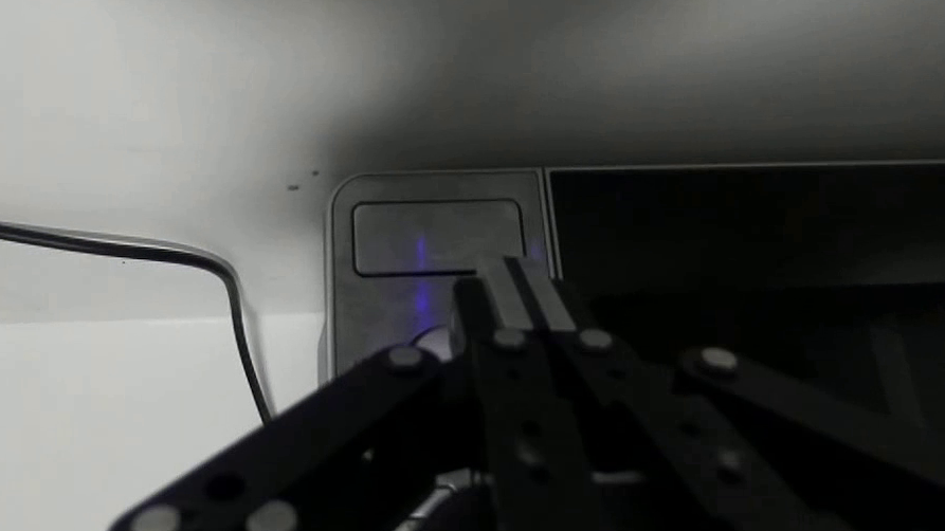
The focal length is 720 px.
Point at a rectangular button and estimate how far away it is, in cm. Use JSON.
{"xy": [423, 236], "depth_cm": 25.6}
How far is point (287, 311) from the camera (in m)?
0.549
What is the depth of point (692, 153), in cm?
29.6
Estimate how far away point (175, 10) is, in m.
0.191
